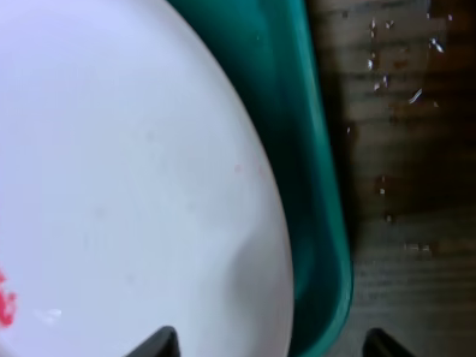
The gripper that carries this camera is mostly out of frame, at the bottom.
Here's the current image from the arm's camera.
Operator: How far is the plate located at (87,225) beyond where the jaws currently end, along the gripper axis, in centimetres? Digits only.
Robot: 5.6
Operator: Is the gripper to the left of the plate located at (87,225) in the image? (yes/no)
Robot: no
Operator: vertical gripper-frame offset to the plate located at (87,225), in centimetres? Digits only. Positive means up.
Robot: 0.5
